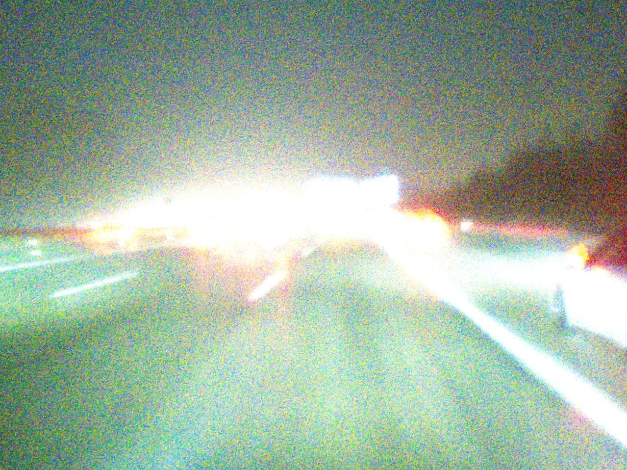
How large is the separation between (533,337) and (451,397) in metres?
3.28

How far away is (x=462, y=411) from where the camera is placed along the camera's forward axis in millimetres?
6472

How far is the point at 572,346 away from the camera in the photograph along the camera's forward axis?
9611 mm

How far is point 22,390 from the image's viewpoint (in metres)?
7.35

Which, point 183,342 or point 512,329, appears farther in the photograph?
point 512,329

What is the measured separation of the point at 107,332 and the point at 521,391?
557cm

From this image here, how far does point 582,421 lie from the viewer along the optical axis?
6.11 meters

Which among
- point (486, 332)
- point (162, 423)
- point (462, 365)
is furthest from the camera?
point (486, 332)

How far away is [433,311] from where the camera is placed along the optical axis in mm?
13344

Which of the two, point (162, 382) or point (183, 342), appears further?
point (183, 342)

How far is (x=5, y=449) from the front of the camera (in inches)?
219

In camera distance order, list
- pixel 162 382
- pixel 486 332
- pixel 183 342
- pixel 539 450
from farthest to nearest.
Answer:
pixel 486 332, pixel 183 342, pixel 162 382, pixel 539 450

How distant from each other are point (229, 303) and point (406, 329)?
4.22 m

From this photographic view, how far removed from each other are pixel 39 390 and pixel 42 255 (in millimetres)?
22441

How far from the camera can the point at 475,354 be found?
926 centimetres

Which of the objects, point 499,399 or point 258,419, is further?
point 499,399

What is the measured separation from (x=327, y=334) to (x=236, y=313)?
218cm

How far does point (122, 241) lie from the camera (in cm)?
3900

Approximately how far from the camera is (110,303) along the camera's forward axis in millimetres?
14312

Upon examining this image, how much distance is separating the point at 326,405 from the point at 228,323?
5.16m

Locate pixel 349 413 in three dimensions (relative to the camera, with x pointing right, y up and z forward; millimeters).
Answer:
(281, -1331, 6468)

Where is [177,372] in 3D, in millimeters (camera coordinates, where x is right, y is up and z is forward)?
(-1308, -1269, 8085)

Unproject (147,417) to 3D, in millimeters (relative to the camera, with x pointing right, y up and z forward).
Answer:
(-1257, -1323, 6396)
